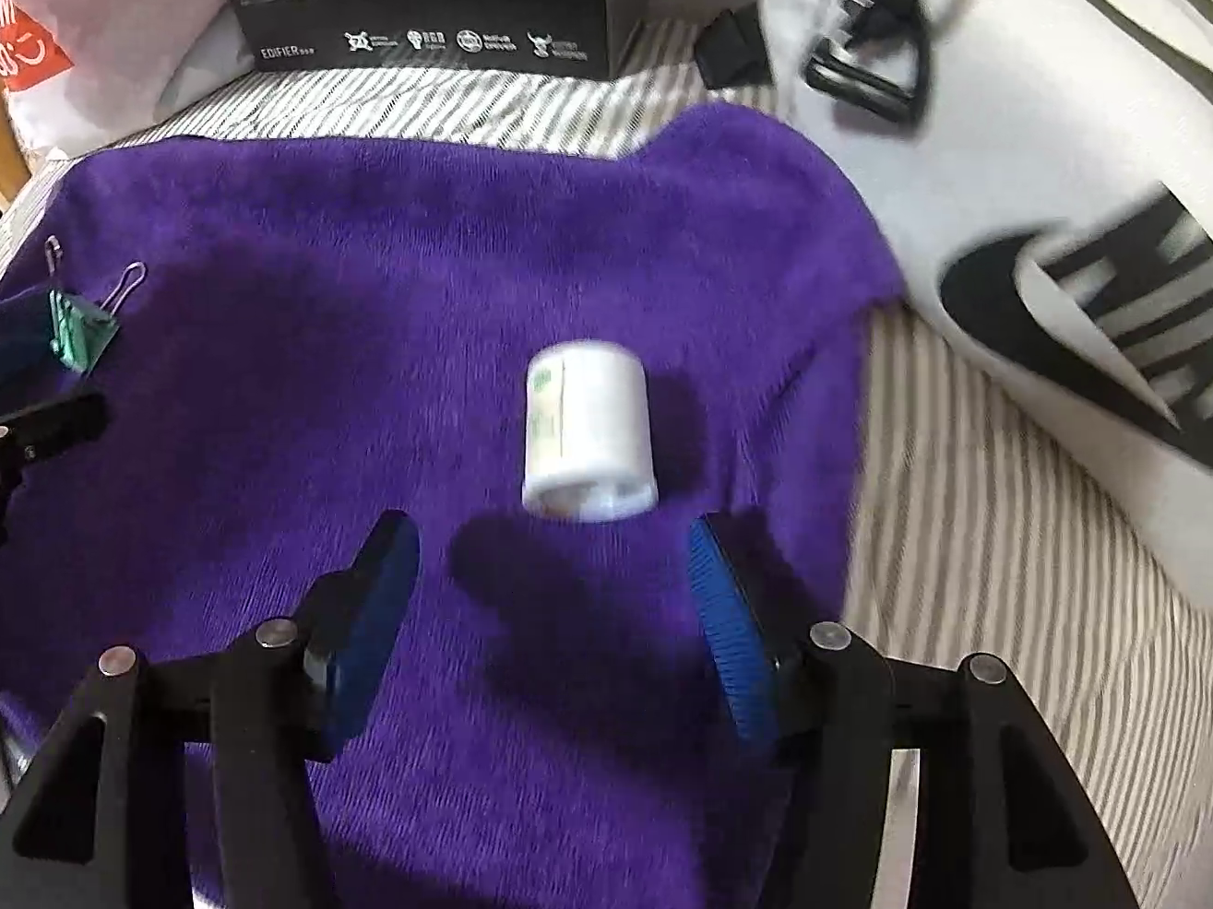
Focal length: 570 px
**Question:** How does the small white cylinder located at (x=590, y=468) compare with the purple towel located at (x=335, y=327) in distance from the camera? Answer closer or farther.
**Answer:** closer

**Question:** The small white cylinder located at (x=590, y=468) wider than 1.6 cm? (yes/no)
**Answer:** Yes.

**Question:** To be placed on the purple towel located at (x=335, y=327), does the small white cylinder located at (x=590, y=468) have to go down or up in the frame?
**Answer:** up

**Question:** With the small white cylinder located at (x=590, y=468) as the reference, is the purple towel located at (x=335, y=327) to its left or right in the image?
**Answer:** left

